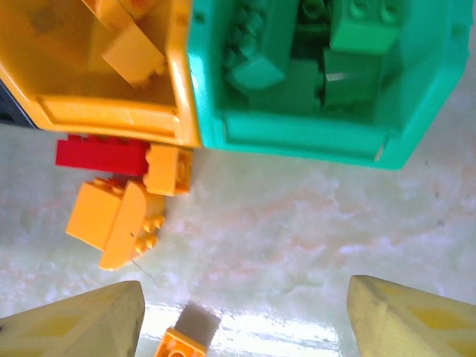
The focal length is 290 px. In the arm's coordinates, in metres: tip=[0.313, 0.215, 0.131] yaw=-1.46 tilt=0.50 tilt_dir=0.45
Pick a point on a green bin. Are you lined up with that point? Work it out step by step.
Green bin: at (297, 137)
Where the gripper would land: (274, 234)
Gap right in the image ≈ 0.018 m
Gap up in the image ≈ 0.062 m
Image right, in the arm's axes = (cos(yaw), sin(yaw)) = (cos(-1.46), sin(-1.46)) = (0.111, -0.994)
Image up, in the arm's axes = (-sin(yaw), cos(yaw)) = (0.994, 0.111)
Move = gap right · image right + gap up · image up = 0.018 · (0.111, -0.994) + 0.062 · (0.994, 0.111) = (0.064, -0.011) m
Goal = tip + move = (0.313, 0.215) + (0.064, -0.011) = (0.377, 0.204) m
Length of the move = √(0.064² + (-0.011)²) = 0.065 m
Lined up (within 0.02 m)? 0.065 ≥ 0.02, so no
